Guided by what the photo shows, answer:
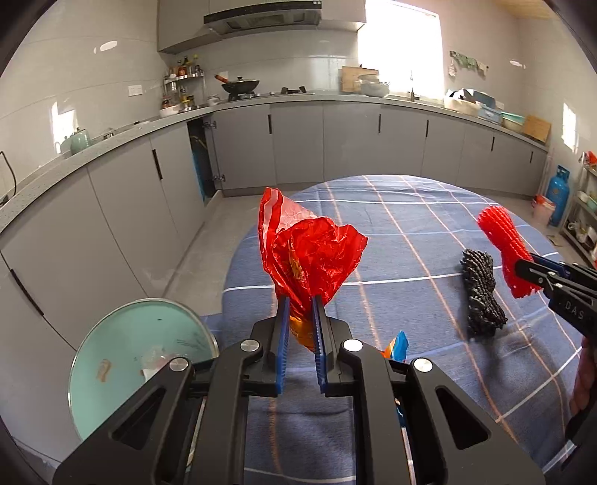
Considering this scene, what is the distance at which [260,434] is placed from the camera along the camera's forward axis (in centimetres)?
11.9

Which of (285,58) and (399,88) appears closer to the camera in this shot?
(285,58)

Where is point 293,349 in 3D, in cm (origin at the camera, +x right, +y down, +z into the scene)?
(-0.5, 8.5, 17.6)

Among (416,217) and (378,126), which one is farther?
(378,126)

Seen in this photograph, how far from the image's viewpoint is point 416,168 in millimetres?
1702

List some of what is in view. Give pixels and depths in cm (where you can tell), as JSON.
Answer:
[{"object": "blue gas cylinder", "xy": [558, 194]}, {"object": "pale green round bin", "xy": [134, 358], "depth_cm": 25.3}, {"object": "blue checked tablecloth", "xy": [410, 239], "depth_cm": 30.4}]

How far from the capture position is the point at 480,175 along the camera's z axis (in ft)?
5.552

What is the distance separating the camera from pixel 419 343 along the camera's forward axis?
176 millimetres

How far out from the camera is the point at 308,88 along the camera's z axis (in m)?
1.777

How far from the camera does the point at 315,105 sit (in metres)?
1.429

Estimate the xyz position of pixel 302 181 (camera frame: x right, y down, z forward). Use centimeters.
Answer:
(3.0, -51.3, 179.7)

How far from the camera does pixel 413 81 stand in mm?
1657

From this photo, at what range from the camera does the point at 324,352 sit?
7.6 cm

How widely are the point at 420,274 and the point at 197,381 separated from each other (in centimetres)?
26.0

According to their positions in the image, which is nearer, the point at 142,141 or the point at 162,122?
the point at 142,141

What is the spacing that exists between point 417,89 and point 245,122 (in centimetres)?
174.0

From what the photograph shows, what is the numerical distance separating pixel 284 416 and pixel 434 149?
2.079m

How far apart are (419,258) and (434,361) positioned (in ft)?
0.481
